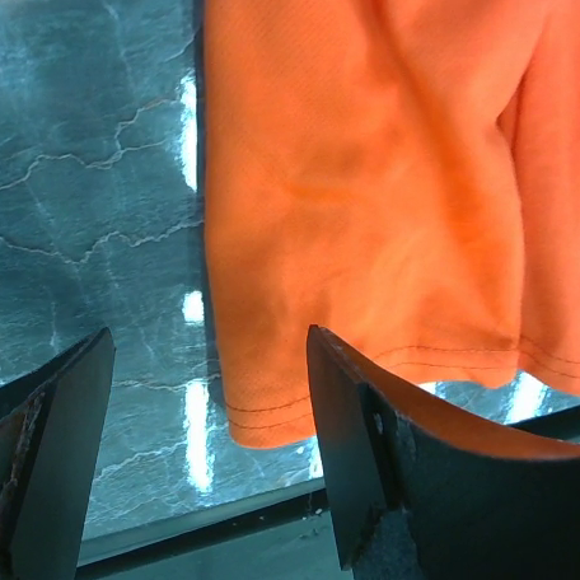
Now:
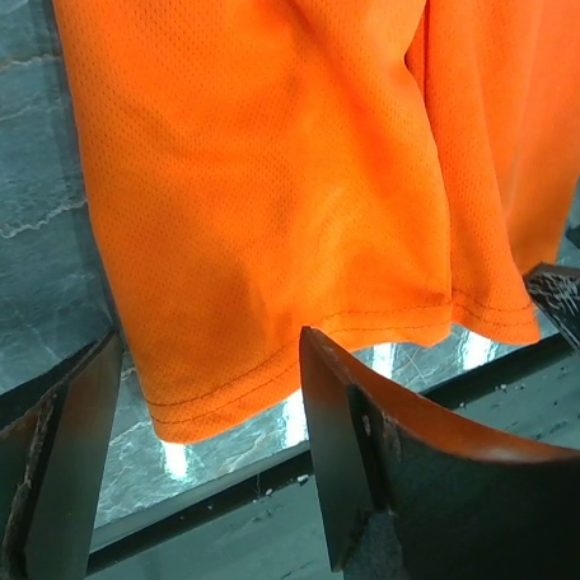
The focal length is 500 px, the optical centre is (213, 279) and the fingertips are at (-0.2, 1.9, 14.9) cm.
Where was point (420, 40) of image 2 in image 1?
[513, 105]
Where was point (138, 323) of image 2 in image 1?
[231, 333]
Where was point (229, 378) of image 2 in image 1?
[306, 393]
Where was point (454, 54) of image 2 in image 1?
[545, 119]
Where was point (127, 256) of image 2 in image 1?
[230, 272]
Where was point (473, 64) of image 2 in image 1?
[562, 129]
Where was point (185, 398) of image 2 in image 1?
[265, 407]
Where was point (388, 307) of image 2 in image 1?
[456, 346]
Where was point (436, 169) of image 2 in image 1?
[517, 222]
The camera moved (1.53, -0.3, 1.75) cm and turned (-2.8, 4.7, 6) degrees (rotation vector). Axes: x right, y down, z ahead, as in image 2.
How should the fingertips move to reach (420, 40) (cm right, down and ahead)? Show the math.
Same point in image 1: (513, 105)
Lens distortion: small
Without the rotation = (513, 105) rotated by (2.8, -4.7, -6) degrees = (445, 57)
Parallax in x = 445 - 420 = 25 px
Pixels from centre = 445 - 213 = 232 px
Depth = (focal length · move right - pixels from centre · move ahead) / parallax = (500 · 1.53 - 232 · 1.75) / 25 = (765 - 406) / 25 = 359 / 25 = 14.4 cm
Right of the camera = (x - centre x) · depth / focal length = (420 - 213) · 14.4 / 500 = 6.0 cm
Down from the camera = (y - centre y) · depth / focal length = (40 - 279) · 14.4 / 500 = -6.9 cm
Offset = (right, down, depth) - fingertips = (6.0, -6.9, 14.4) - (-0.2, 1.9, 14.9) = (6.2, -8.8, -0.5) cm
Is that point where the fingertips would close? no
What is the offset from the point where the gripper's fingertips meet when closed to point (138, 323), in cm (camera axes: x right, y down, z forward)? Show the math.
Same point in image 1: (231, 333)
Lens distortion: small
Without the rotation = (231, 333) rotated by (2.8, -4.7, -6) degrees = (194, 308)
Parallax in x = 194 - 138 = 56 px
Pixels from centre = 194 - 213 = -19 px
Depth = (focal length · move right - pixels from centre · move ahead) / parallax = (500 · 1.53 - (-19) · 1.75) / 56 = (765 - (-33.25)) / 56 = 798.25 / 56 = 14.3 cm
Right of the camera = (x - centre x) · depth / focal length = (138 - 213) · 14.3 / 500 = -2.1 cm
Down from the camera = (y - centre y) · depth / focal length = (323 - 279) · 14.3 / 500 = 1.3 cm
Offset = (right, down, depth) - fingertips = (-2.1, 1.3, 14.3) - (-0.2, 1.9, 14.9) = (-1.9, -0.6, -0.6) cm
Is that point where the fingertips would close? yes
